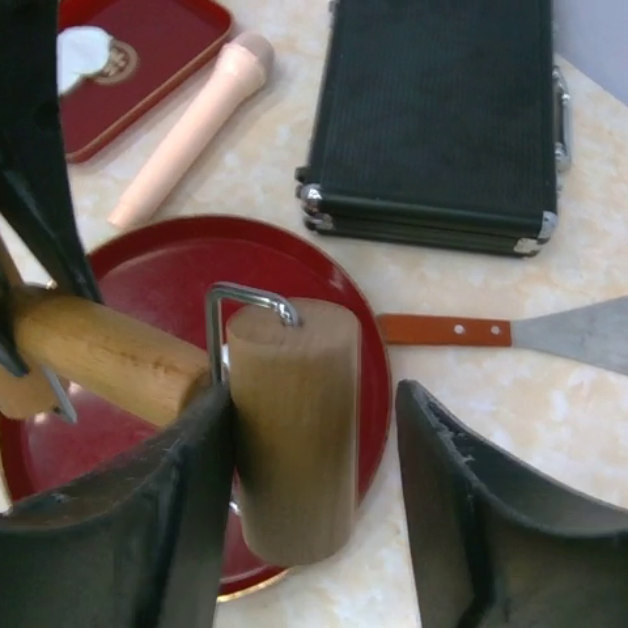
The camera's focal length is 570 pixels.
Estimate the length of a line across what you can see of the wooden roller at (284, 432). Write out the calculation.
Real size ≈ 2.7 cm
Edges: (238, 434), (357, 430)
Apparent size = √((357 − 238)² + (434 − 430)²) = 119 px
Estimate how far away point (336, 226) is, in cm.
47.8
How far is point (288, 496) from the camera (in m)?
0.128
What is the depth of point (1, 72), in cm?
13.0
